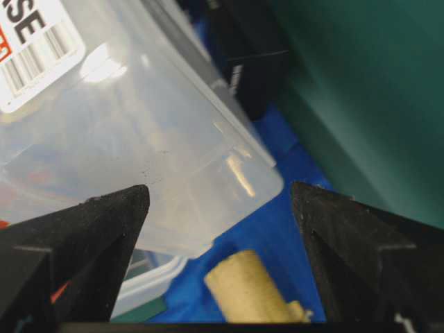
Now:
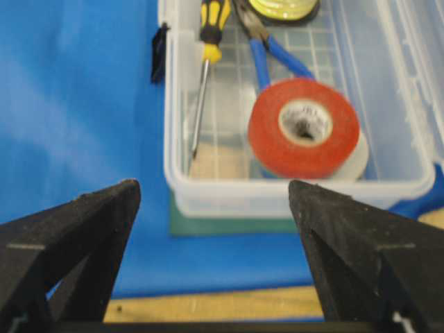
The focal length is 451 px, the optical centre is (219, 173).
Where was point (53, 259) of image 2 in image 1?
on the gripper
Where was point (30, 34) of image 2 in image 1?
out of view
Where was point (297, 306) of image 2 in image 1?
out of view
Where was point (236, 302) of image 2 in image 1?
out of view
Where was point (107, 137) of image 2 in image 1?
out of view
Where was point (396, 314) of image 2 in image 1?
on the gripper
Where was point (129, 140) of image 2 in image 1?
out of view
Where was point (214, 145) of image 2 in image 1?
hidden
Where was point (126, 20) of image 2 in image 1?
out of view
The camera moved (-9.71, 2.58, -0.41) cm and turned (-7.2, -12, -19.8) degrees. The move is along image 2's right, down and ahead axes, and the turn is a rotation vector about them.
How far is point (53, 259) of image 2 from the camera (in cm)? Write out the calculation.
In image 1: it moves with the camera, so can't triangulate
Depth by eye ≈ 9.5 cm
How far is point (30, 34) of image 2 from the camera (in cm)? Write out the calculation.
In image 1: out of view, so can't triangulate
Depth by eye ≈ 43.1 cm
